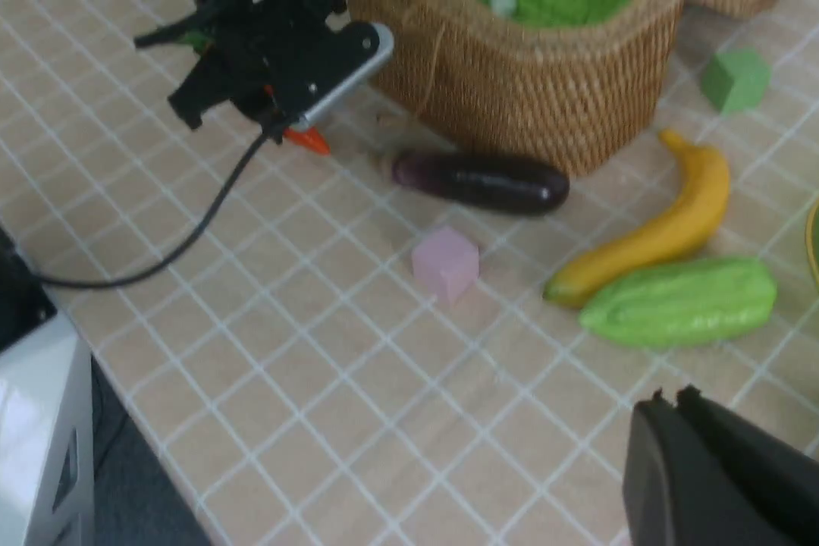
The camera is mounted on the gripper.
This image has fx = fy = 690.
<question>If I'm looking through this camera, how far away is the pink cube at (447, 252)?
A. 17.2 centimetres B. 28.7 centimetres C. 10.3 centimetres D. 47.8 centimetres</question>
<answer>D. 47.8 centimetres</answer>
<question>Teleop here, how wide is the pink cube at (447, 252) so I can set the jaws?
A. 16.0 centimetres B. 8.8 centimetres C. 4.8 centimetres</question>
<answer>C. 4.8 centimetres</answer>
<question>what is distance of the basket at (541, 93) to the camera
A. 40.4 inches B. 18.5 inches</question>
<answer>B. 18.5 inches</answer>
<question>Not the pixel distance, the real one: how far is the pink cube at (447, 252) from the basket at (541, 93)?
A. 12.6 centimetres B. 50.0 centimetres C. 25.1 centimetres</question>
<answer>A. 12.6 centimetres</answer>
